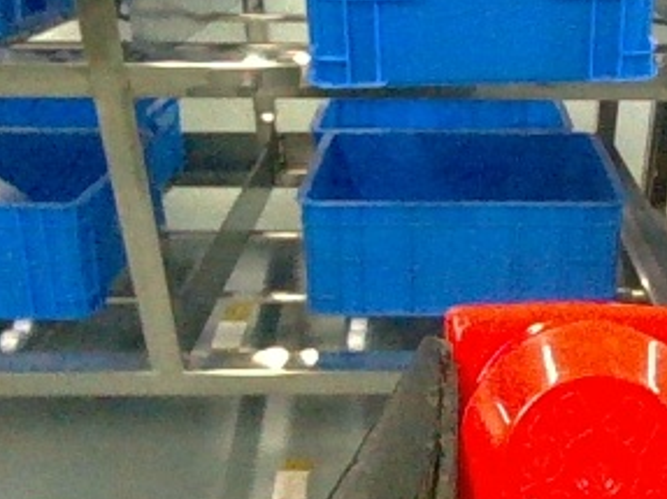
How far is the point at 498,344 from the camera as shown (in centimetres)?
9.6

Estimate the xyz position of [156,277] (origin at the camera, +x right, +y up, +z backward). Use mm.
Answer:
(-199, -30, -1132)

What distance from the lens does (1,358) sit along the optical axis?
1.277 metres

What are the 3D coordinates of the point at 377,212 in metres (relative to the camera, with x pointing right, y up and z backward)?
(0.058, 0.048, -1.211)

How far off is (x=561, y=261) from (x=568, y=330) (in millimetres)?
1169

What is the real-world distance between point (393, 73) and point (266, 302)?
0.777 meters

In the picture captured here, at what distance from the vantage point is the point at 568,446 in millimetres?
83

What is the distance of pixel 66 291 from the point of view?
130.4cm

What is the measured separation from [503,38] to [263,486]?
2.763 feet

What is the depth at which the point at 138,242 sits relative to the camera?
1105 millimetres

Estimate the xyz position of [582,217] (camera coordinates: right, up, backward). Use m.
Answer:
(0.322, 0.041, -1.189)

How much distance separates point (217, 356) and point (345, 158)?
0.417 meters

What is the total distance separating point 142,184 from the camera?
3.491 ft

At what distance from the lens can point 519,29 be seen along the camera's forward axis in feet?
2.657

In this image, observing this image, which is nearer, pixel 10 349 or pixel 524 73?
pixel 524 73

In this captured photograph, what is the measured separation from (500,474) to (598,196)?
1.285 m

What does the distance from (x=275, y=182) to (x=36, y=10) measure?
776 millimetres

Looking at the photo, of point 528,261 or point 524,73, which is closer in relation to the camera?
point 524,73

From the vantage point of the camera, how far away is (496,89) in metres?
0.846

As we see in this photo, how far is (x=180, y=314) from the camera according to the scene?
3.922 feet

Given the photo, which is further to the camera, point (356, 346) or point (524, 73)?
point (356, 346)
